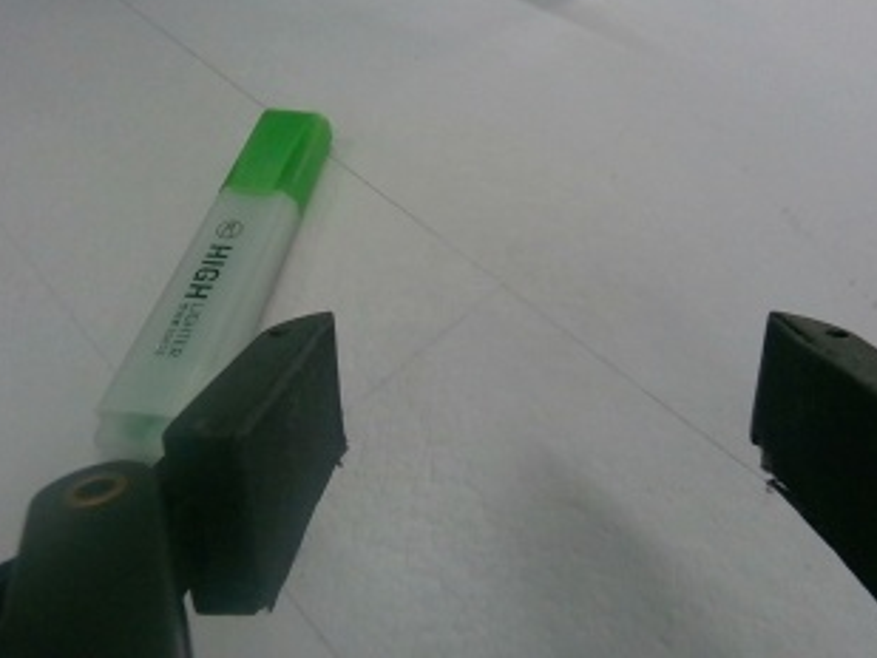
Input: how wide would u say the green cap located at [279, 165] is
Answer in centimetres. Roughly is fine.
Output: 2
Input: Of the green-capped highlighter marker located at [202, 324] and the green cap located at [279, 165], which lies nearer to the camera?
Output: green-capped highlighter marker
